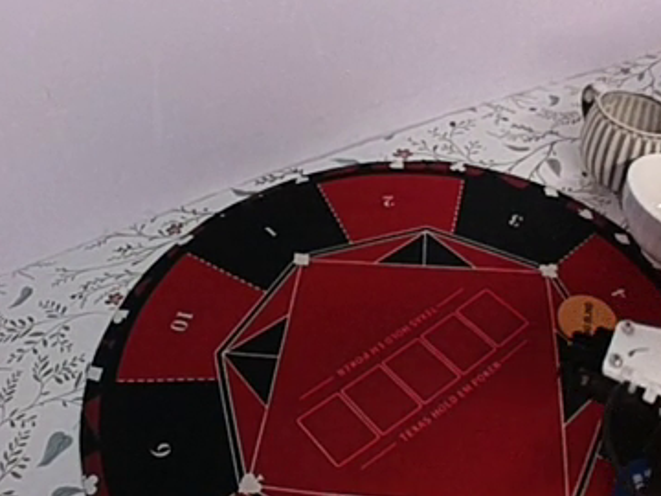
(1) In this picture, how far from the camera is the mat seen at 421,386? Give it in millimeters. Answer in a sentence.
Solution: It's 422 millimetres away.
(2) When you look at this picture and think about how far things are from the camera, which would you say is nearer, the spot at 217,48 or the spot at 109,447? Answer in a sentence.
Solution: The spot at 109,447 sits closer.
(3) How far is the spot at 109,447 from the spot at 217,48? Give it in millimeters. Answer in a sentence.
Solution: It's about 329 millimetres.
(4) What is the distance between the camera and the spot at 120,76? Give it in millimeters. Tell me briefly.
Solution: Close to 475 millimetres.
(5) Estimate, in the real 3D scene, the distance from the mat seen at 421,386 to the spot at 509,450. Give it in millimeters. Tell me briefly.
Solution: ~76 millimetres
(6) Depth estimate for the spot at 509,450, please. Give it in millimeters. Answer in a sentence.
Solution: It's about 383 millimetres away.
(7) What distance is the spot at 628,270 from the camera at? Give it in millimeters. Tell me briefly.
Solution: Roughly 491 millimetres.
(8) How far does the camera sit from the spot at 123,333? Give it in millimeters. Answer in a sentence.
Solution: The depth is 468 millimetres.
